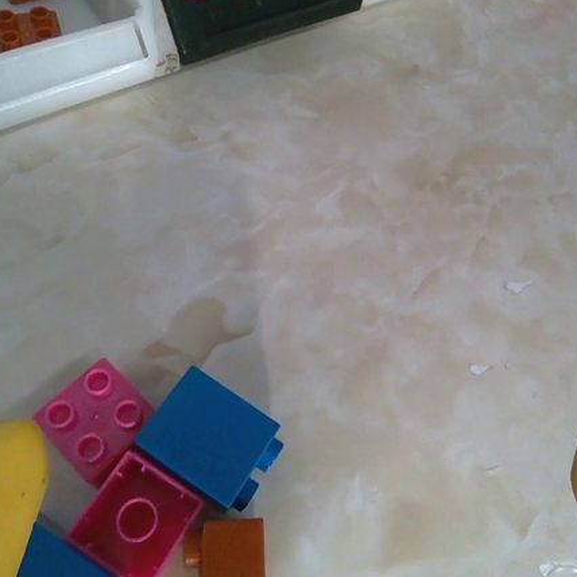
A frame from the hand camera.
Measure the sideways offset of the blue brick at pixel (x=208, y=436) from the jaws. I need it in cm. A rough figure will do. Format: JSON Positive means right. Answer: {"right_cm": -3}
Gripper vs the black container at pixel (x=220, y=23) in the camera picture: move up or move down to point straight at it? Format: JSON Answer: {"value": "up"}
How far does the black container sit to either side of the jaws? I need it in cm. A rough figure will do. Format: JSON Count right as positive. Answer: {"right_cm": -5}
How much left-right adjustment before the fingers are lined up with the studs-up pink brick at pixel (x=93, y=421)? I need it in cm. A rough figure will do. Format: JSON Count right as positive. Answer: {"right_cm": -8}
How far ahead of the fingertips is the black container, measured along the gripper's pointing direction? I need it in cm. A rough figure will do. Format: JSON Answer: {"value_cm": 23}
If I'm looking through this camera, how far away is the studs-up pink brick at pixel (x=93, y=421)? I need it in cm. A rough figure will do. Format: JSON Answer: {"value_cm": 19}
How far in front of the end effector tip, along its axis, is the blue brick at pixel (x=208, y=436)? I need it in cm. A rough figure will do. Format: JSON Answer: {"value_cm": 6}
